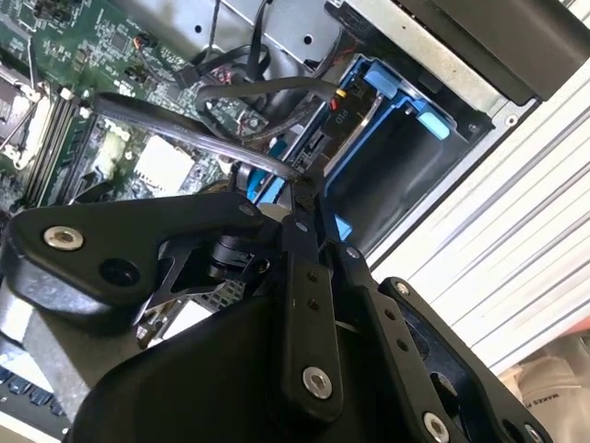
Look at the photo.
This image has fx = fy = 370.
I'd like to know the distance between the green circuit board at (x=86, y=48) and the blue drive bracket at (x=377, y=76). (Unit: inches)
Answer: 10.8
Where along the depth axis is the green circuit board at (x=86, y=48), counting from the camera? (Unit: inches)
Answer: 12.2
